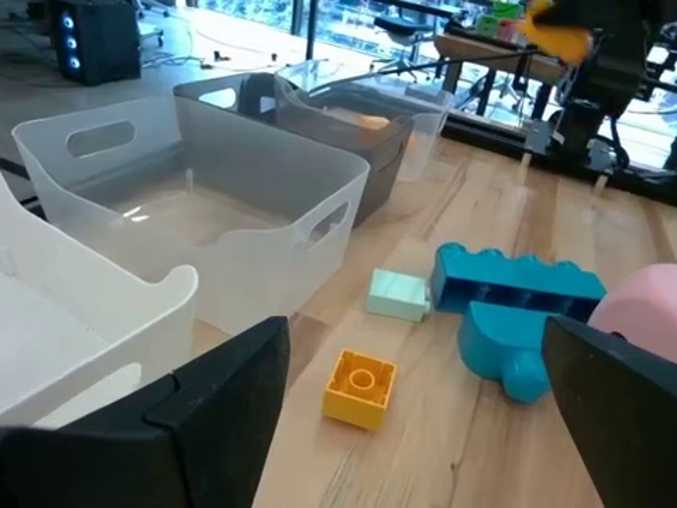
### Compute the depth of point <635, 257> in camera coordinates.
0.447 m

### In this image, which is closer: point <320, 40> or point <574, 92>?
Point <574, 92>

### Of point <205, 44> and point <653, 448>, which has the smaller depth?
Point <653, 448>

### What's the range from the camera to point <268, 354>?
0.090 m

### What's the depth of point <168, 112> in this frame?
0.396 m

